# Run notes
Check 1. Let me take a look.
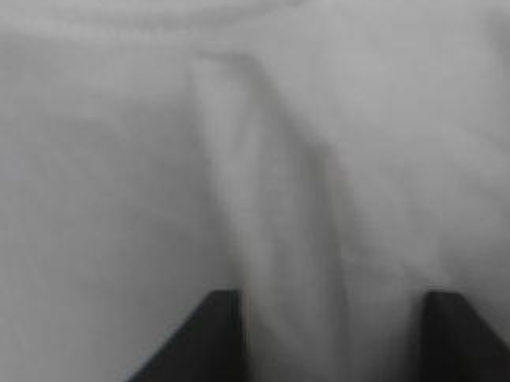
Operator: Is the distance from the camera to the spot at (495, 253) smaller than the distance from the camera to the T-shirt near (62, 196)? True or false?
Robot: True
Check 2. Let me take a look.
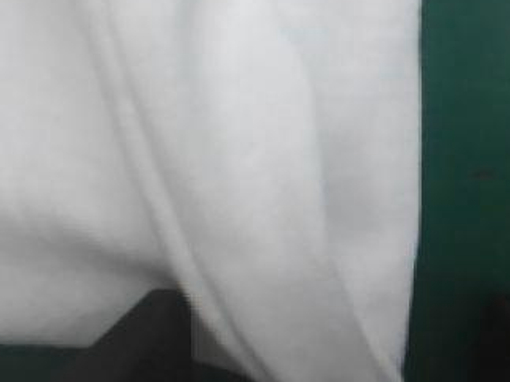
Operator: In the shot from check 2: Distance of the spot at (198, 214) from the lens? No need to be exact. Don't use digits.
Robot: Eleven centimetres
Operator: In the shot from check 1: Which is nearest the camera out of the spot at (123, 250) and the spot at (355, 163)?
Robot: The spot at (355, 163)
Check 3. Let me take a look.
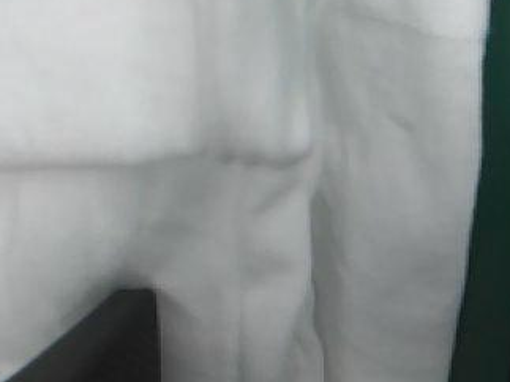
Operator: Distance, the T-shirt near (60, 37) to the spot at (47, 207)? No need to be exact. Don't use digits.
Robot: Three centimetres
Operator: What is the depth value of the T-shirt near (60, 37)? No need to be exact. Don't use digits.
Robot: Ten centimetres
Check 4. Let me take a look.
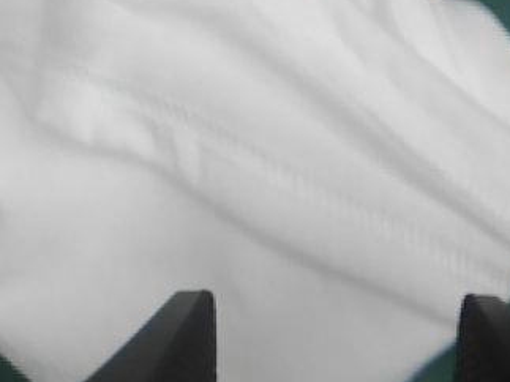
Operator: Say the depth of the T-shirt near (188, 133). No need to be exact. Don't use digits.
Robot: Twenty-two centimetres
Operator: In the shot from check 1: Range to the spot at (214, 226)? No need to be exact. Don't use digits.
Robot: Twelve centimetres
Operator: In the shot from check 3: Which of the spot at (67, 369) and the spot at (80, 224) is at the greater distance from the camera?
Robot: The spot at (80, 224)
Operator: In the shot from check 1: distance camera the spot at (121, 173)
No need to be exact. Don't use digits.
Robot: Twelve centimetres
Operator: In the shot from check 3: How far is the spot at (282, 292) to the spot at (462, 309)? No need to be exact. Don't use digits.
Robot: Three centimetres
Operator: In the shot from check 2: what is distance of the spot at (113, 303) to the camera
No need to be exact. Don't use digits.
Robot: Thirteen centimetres
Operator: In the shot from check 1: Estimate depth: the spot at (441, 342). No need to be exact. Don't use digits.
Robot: Ten centimetres
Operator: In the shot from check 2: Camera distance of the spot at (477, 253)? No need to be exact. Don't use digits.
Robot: Twelve centimetres
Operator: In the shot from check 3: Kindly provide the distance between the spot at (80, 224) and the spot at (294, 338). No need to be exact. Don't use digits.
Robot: Four centimetres
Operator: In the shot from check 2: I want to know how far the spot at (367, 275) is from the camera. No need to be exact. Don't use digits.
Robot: Twelve centimetres
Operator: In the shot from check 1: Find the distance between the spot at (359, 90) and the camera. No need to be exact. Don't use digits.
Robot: Ten centimetres
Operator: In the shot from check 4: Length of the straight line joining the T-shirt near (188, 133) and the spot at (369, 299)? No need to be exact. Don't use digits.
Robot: Seven centimetres
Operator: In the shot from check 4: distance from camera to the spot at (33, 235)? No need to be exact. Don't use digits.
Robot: Twenty-three centimetres
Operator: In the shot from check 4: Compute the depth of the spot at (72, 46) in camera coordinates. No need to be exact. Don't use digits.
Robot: Twenty-three centimetres
